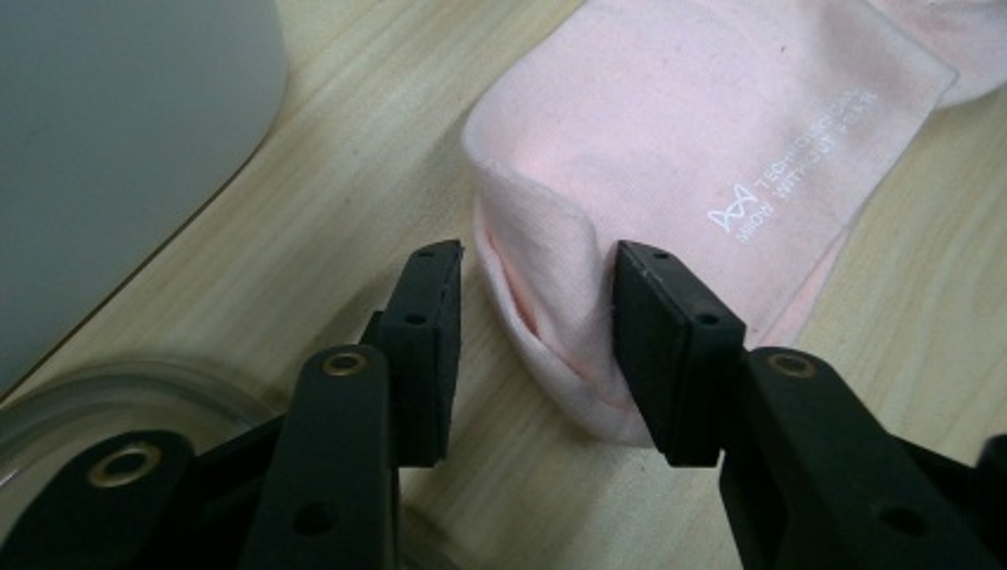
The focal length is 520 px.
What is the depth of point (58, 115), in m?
0.064
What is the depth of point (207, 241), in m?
0.108
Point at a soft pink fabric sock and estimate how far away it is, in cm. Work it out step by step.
Pixel: (697, 129)
Endpoints: (553, 34), (815, 296)
Span in the image = √((815 - 553)² + (296 - 34)²) = 371 px
Real span ≈ 8.1 cm
Distance from the camera = focal length · real span / span in the image = 520 · 8.1 / 371 = 11.4 cm
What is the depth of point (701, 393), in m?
0.074
